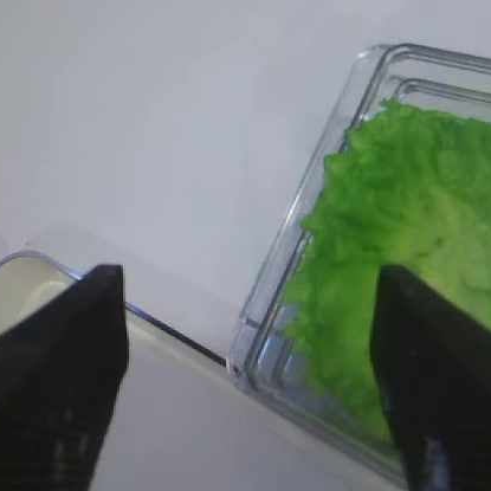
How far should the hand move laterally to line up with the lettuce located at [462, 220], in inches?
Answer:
right: 3.1in
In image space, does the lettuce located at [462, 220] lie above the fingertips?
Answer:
yes
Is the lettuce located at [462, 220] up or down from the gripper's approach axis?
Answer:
down
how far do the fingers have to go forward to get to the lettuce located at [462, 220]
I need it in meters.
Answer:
approximately 0.089m
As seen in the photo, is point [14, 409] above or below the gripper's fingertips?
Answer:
below
